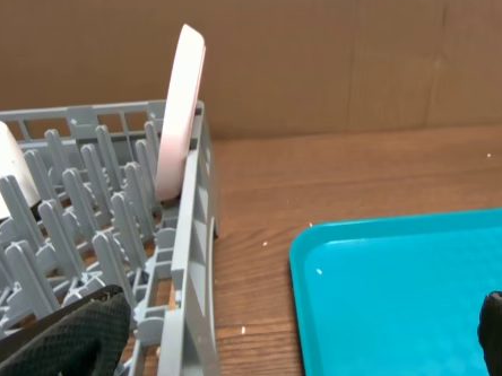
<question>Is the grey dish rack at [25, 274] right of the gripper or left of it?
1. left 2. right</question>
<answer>1</answer>
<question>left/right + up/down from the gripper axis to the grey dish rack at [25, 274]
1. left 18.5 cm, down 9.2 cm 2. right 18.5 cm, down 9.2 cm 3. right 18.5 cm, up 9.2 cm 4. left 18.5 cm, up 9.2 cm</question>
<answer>1</answer>
